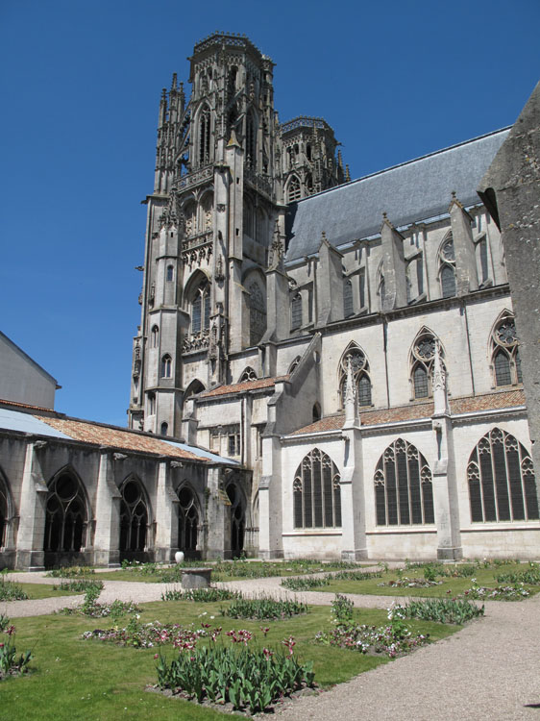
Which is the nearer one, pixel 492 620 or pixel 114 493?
pixel 492 620

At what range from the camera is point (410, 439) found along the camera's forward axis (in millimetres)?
25406

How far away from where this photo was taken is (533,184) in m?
4.63

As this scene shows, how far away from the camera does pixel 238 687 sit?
5531mm

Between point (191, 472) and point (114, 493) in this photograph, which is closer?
point (114, 493)

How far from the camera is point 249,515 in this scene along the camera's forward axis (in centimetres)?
3170

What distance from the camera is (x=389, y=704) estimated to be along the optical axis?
17.7ft

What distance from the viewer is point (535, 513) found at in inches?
874

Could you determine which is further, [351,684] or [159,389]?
[159,389]

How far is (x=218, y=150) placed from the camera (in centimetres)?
4572

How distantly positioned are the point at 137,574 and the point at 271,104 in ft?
149

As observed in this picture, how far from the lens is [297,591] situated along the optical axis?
1443cm

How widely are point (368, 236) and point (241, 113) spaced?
16.4 meters

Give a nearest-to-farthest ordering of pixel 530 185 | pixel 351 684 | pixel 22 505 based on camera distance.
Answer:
pixel 530 185
pixel 351 684
pixel 22 505

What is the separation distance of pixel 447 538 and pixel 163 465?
12332 mm

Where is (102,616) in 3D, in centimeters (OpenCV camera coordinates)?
(-297, 454, 1052)

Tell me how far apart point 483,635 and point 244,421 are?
2528 cm

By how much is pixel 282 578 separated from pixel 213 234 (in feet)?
99.2

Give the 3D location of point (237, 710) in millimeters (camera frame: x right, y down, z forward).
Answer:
(-295, 3212, 5445)

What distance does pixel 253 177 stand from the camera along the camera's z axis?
157ft

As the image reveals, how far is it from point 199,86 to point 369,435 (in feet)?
124

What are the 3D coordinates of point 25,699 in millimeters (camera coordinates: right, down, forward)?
(-2314, 3204, 5617)

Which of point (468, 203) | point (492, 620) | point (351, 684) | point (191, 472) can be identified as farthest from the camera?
point (468, 203)
